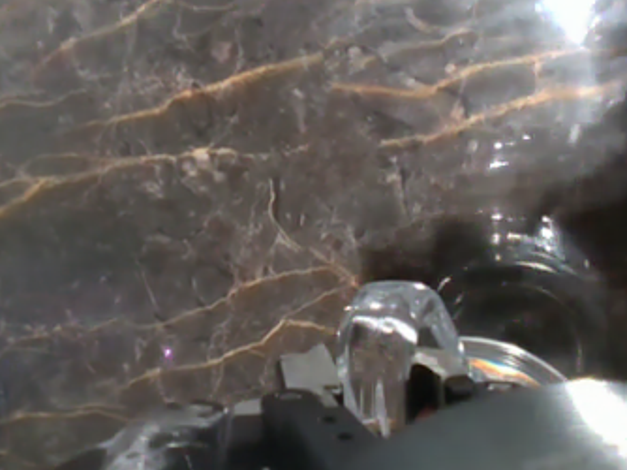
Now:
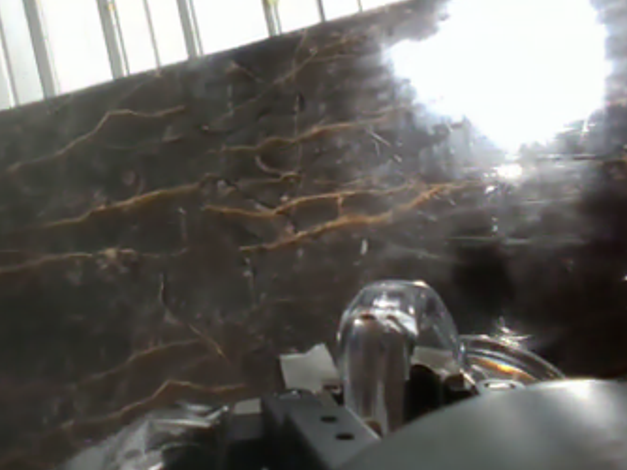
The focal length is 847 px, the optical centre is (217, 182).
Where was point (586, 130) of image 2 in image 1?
out of view
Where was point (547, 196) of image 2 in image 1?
out of view
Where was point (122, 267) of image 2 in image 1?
[218, 173]
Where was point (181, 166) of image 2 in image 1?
[296, 30]
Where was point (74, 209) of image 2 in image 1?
[149, 97]
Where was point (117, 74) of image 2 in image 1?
out of view
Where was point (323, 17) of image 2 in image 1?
out of view
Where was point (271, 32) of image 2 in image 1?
out of view
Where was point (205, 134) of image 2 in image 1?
out of view
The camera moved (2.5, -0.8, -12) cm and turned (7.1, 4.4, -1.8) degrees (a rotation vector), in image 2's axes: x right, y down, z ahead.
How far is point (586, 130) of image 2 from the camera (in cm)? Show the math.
Match in image 1: out of view, so can't triangulate
Depth: about 37.0 cm
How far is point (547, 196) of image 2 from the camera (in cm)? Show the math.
Match in image 1: out of view, so can't triangulate
Depth: about 37.9 cm
